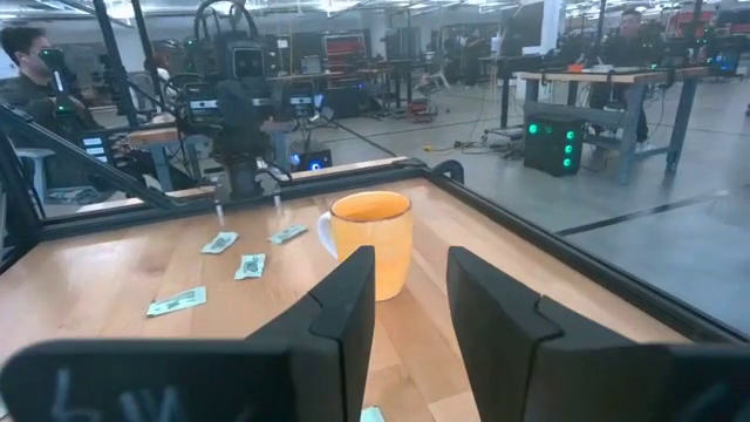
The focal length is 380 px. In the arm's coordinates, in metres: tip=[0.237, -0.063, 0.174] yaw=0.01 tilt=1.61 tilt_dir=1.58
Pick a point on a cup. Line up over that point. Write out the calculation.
Cup: pixel (376, 230)
Spot straight below the gripper: below the picture
Error right in the picture ≈ -0.015 m
Error up in the picture ≈ 0.250 m
Picture right, in the arm's axes = (cos(yaw), sin(yaw)) = (cos(0.01), sin(0.01)) = (1.000, 0.010)
Picture up, in the arm's axes = (-sin(yaw), cos(yaw)) = (-0.010, 1.000)
Move = error right × picture right + error up × picture up = -0.015 × (1.000, 0.010) + 0.250 × (-0.010, 1.000) = (-0.017, 0.250) m
Target = tip + move = (0.237, -0.063) + (-0.017, 0.250) = (0.220, 0.187) m
Length of the move = √((-0.017)² + 0.250²) = 0.251 m
Lined up before moving (within 0.02 m)? 0.251 ≥ 0.02, so no
